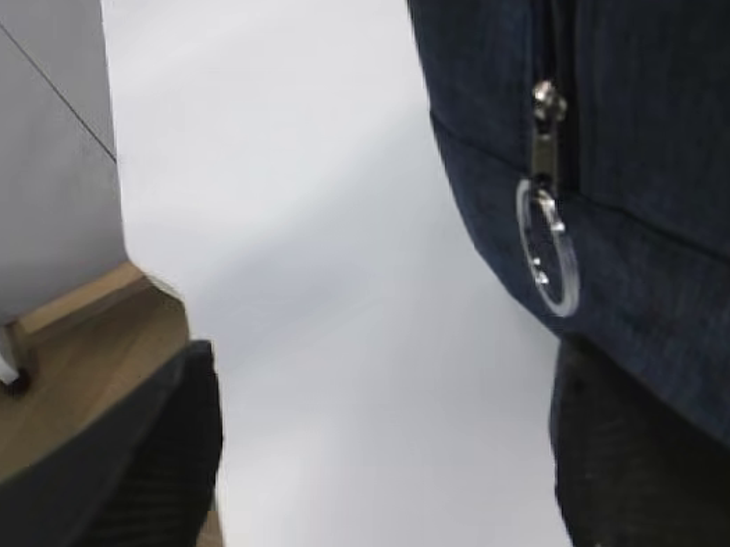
Guess how far pixel column 34, row 486 is from the lens. Report lengths in cm. Reply in plain English.
The depth is 7.7 centimeters.
Guess how far pixel column 54, row 521 is from the lens. Report lengths in cm. Reply in plain English.
The depth is 7.0 centimeters.
Guess how far pixel column 406, row 35 is from the lens. Report lengths in cm. Reply in plain English.
The depth is 38.3 centimeters.
Guess how far pixel column 113, row 333 is from the lens. Report lengths in cm. Reply in plain English.
The depth is 134.0 centimeters.
Guess how far pixel column 185, row 221 is from the lens. Report lengths in cm. Reply in plain English.
The depth is 32.8 centimeters.
